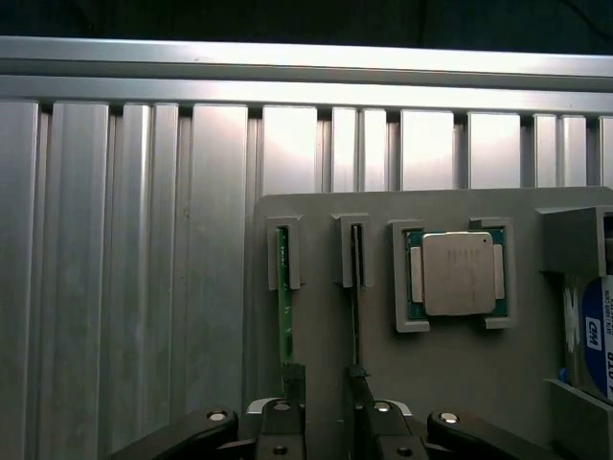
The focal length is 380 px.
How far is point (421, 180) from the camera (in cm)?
21.8
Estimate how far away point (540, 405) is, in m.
0.21
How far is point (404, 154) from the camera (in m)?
0.22
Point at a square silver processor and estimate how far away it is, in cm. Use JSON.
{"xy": [458, 258], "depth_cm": 19.4}
